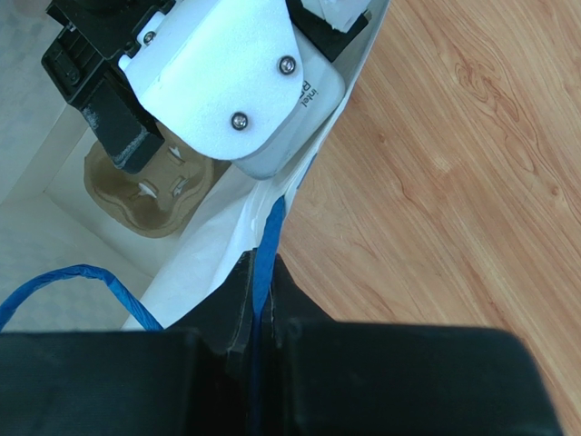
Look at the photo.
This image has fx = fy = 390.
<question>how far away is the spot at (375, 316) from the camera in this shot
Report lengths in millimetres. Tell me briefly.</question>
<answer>The spot at (375, 316) sits 416 millimeters from the camera.</answer>
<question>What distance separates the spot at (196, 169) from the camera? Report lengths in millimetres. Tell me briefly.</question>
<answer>The spot at (196, 169) is at a depth of 381 millimeters.</answer>
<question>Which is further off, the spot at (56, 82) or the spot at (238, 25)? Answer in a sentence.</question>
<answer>Comparing how far the spot at (56, 82) and the spot at (238, 25) are from the camera, the farther is the spot at (56, 82).</answer>
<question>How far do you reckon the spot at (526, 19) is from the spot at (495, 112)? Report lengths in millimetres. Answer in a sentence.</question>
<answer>The real-world distance between the spot at (526, 19) and the spot at (495, 112) is approximately 88 millimeters.</answer>
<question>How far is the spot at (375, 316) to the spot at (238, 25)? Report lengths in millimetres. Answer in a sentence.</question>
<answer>The segment joining the spot at (375, 316) and the spot at (238, 25) has a length of 361 millimeters.</answer>
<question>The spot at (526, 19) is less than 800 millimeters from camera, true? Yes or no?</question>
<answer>yes</answer>
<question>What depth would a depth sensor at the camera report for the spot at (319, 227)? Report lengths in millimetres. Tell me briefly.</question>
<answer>The depth at the spot at (319, 227) is 398 millimeters.</answer>
